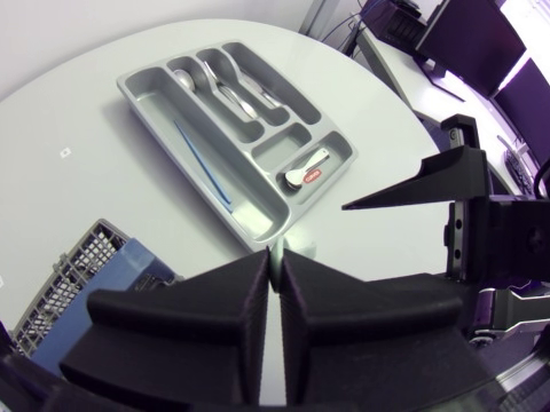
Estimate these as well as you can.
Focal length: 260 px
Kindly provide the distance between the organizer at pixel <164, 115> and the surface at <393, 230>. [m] Around 0.463 metres, point to point.
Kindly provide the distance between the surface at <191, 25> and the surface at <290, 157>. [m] Around 0.491 metres, point to point.
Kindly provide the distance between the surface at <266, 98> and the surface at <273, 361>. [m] Around 0.452 metres, point to point.
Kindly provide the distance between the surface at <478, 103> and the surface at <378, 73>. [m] Around 0.925 metres, point to point.
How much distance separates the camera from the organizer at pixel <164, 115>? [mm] Estimated at 396 millimetres.
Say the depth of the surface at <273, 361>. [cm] 29.2 centimetres, roughly.
